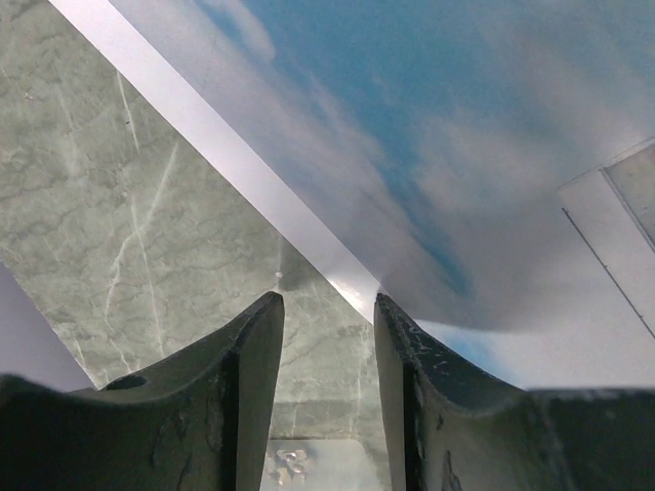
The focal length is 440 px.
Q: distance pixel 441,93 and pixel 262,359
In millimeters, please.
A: 81
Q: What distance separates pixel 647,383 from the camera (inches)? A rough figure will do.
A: 6
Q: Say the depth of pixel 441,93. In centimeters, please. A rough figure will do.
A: 11
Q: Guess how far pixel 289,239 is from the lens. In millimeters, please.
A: 146
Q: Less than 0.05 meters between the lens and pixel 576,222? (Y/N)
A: N.
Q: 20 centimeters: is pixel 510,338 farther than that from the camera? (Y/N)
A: N.
